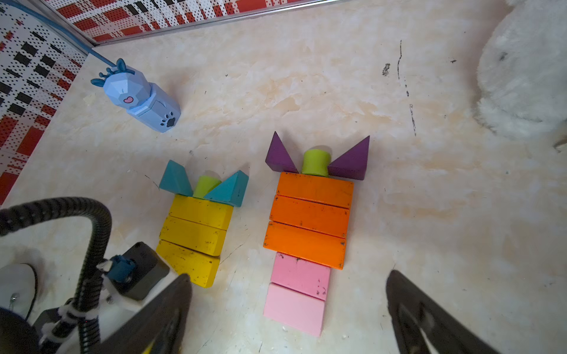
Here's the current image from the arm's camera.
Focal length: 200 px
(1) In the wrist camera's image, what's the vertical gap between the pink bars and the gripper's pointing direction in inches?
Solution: Shift 4 inches down to line up.
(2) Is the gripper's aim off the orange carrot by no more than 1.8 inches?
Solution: no
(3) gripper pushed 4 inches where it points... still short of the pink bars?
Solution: no
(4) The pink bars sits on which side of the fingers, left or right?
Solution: I'm going with right.
